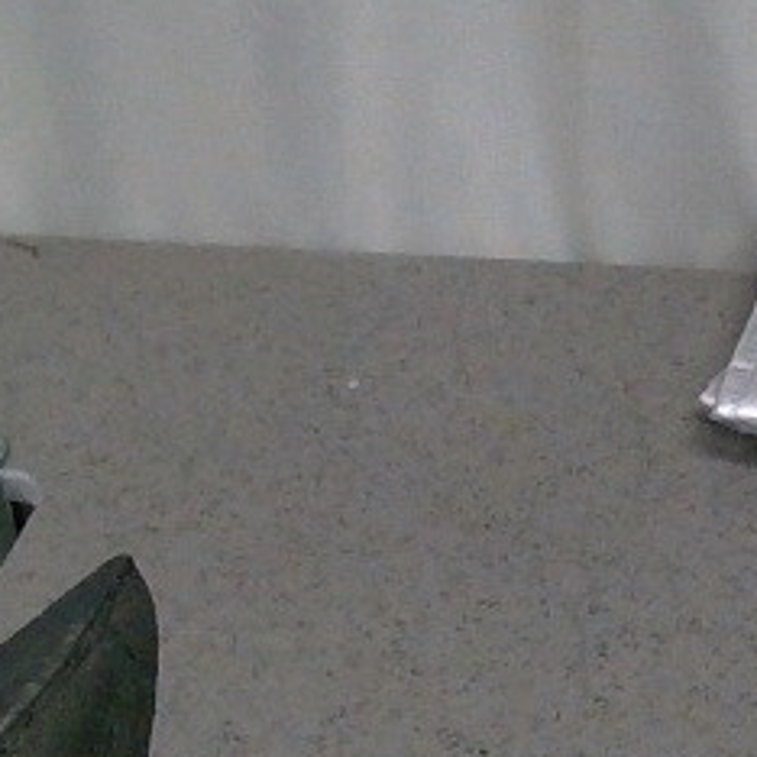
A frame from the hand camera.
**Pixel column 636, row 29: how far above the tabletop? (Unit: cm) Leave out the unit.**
12.6

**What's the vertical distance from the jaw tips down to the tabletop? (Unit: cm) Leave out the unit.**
25.7

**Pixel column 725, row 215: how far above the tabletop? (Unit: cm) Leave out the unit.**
3.5

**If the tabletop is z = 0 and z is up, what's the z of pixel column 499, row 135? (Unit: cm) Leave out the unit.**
7.0

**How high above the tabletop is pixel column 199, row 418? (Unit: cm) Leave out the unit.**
0.0

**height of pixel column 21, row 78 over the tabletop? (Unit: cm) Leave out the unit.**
8.6

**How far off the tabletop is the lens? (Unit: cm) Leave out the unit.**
32.8

